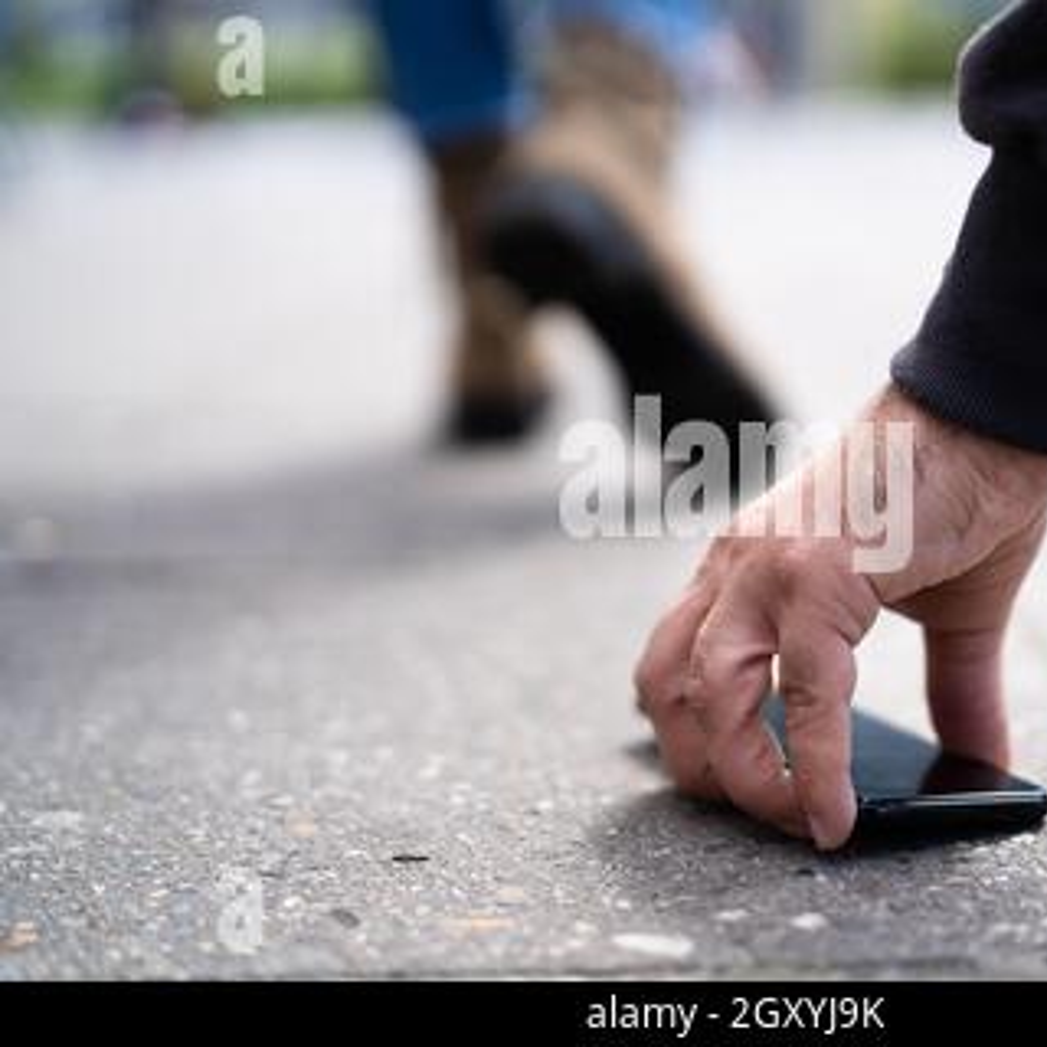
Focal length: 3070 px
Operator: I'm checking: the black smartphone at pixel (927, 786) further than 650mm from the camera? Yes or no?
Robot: yes
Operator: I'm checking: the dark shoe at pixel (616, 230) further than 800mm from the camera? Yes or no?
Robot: yes
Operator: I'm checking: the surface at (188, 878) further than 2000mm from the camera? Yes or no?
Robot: no
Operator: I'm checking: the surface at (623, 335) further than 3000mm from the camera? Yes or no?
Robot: no
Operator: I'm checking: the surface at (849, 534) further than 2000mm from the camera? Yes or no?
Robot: no
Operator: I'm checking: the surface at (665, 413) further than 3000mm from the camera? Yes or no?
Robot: no
